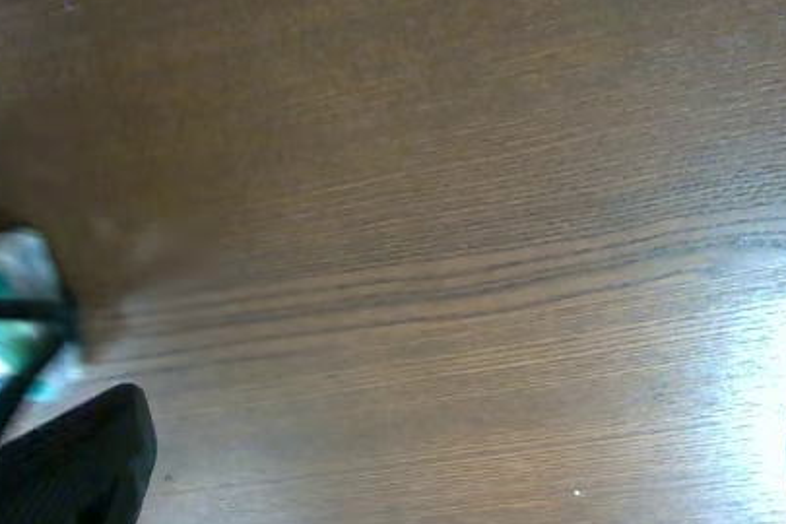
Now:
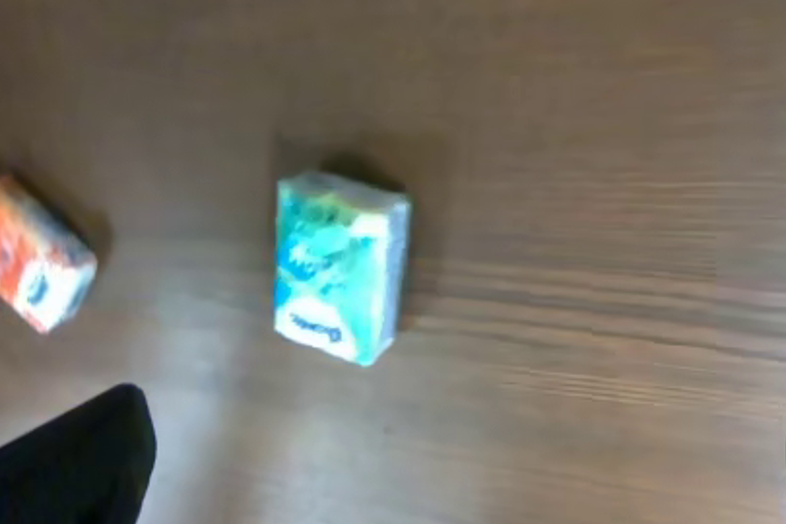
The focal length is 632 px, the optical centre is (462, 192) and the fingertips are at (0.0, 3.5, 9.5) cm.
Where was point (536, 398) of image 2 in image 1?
[289, 406]
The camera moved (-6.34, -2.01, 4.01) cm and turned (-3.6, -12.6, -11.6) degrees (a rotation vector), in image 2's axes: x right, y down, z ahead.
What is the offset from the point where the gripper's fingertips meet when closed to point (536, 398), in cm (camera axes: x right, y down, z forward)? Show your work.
Same point in image 1: (289, 406)
Lens distortion: small
Without the rotation = (289, 406) rotated by (3.6, 12.6, 11.6) degrees = (400, 332)
Shift in x = 400 - 536 = -136 px
Pixels from centre = 400 - 462 = -62 px
Depth = (focal length * move right - pixels from centre * move ahead) / shift = (632 * (-6.34) - (-62) * 4.01) / (-136) = (-4006.88 - (-248.62)) / (-136) = -3758.26 / (-136) = 27.6 cm
Right of the camera = (x - centre x) * depth / focal length = (536 - 462) * 27.6 / 632 = 3.2 cm
Down from the camera = (y - centre y) * depth / focal length = (398 - 192) * 27.6 / 632 = 9.0 cm
From the fingertips = (right, down, depth) - fingertips = (3.2, 9.0, 27.6) - (0.0, 3.5, 9.5) = (3.2, 5.5, 18.1) cm
Between the fingers? no
